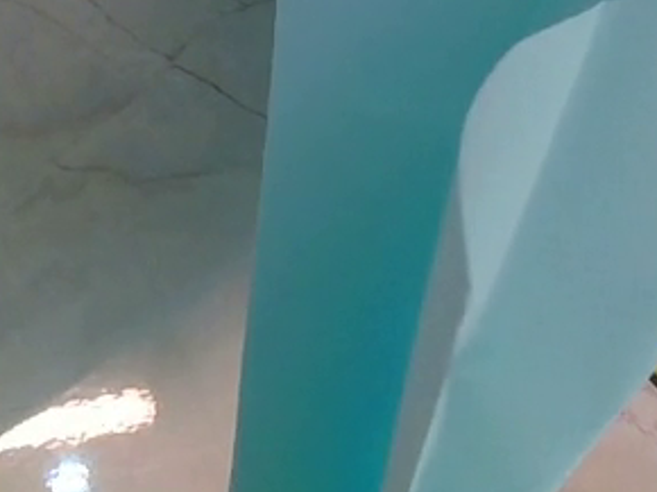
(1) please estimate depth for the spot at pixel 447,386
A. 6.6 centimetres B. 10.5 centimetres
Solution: B
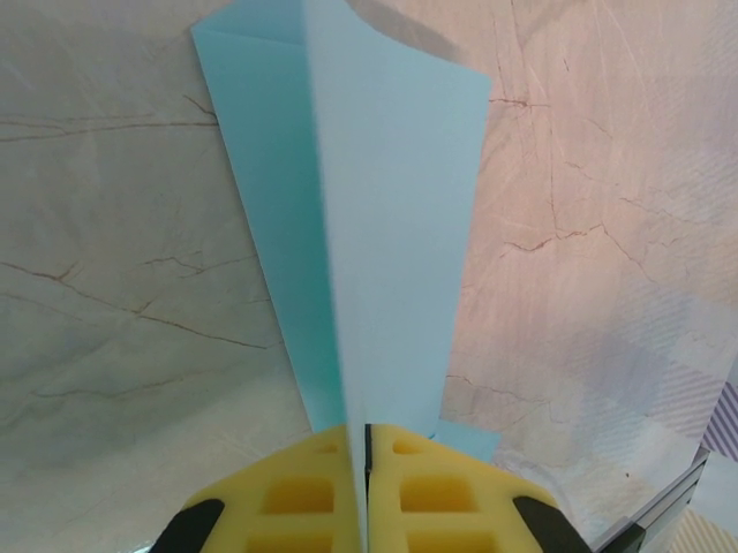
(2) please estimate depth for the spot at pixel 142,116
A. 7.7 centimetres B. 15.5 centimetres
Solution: A
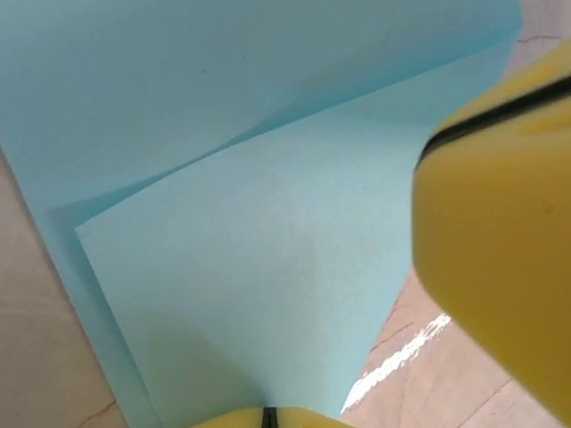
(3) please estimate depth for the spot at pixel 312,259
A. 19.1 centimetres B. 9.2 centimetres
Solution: B
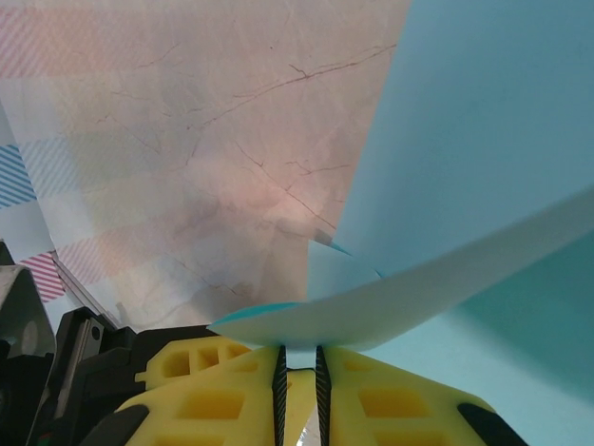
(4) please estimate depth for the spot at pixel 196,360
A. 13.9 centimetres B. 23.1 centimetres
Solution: A
